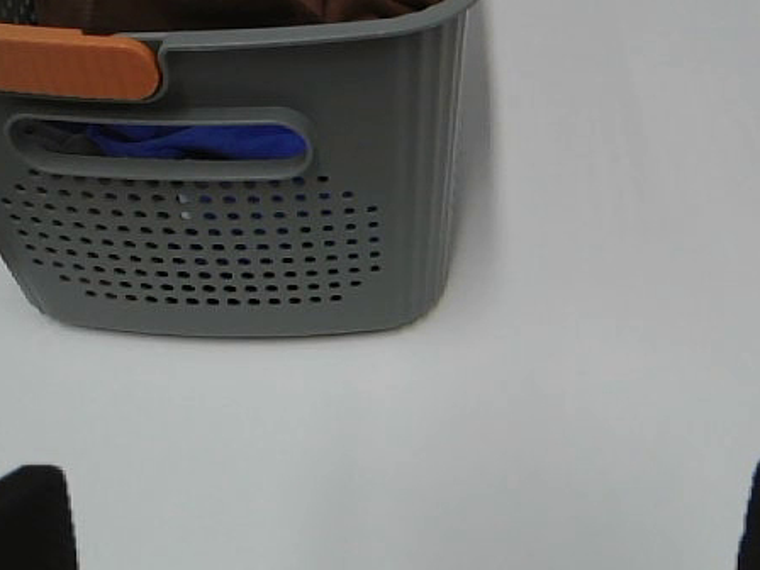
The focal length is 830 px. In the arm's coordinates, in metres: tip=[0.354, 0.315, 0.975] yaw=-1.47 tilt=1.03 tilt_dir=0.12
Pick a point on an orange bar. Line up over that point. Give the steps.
Orange bar: at (7, 60)
Where the gripper would land: below the image
Error right in the image ≈ -0.144 m
Error up in the image ≈ 0.207 m
Image right, in the arm's axes = (cos(yaw), sin(yaw)) = (cos(-1.47), sin(-1.47)) = (0.101, -0.995)
Image up, in the arm's axes = (-sin(yaw), cos(yaw)) = (0.995, 0.101)
Move = error right × image right + error up × image up = -0.144 × (0.101, -0.995) + 0.207 × (0.995, 0.101) = (0.191, 0.164) m
Target = tip + move = (0.354, 0.315) + (0.191, 0.164) = (0.545, 0.479) m
Length of the move = √(0.191² + 0.164²) = 0.252 m
Already lined up (within 0.02 m)? 0.252 ≥ 0.02, so no
